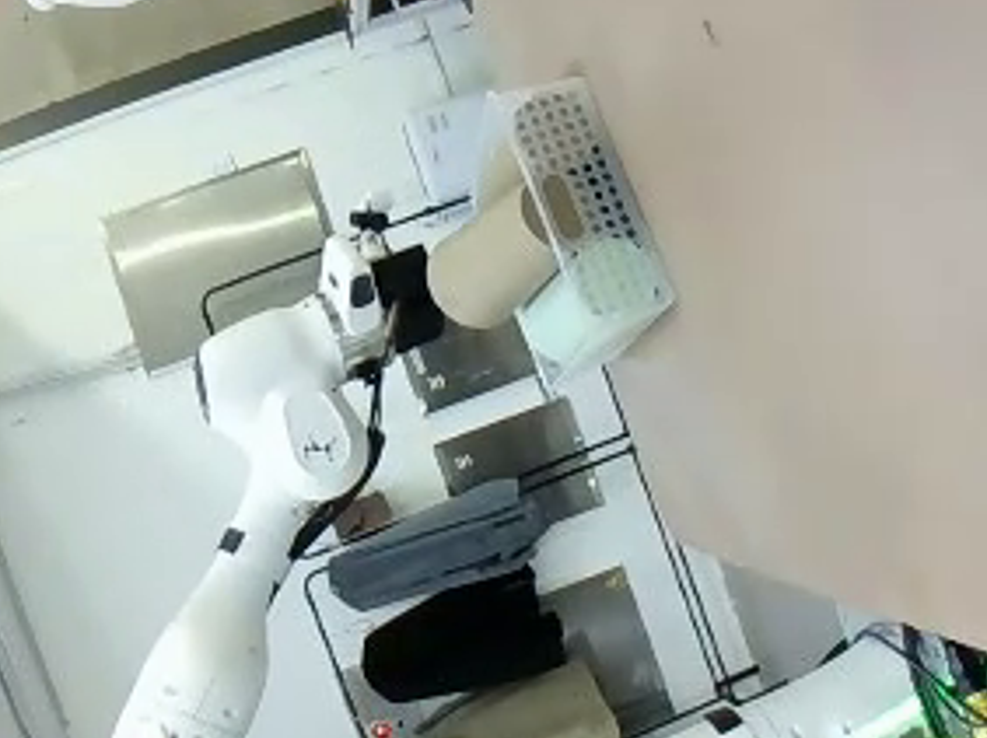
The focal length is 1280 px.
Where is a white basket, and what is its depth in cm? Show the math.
Pixel: (607, 292)
Edge pixels: (512, 95), (616, 355)
Size in the image = √((616 − 512)² + (355 − 95)²) = 280 px
Physical size ≈ 21.0 cm
Depth = focal length × physical size ÷ size in the image = 1280 × 21.0 ÷ 280 = 96.0 cm
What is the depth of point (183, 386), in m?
4.235
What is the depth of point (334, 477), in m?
1.114
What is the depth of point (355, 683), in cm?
411.1
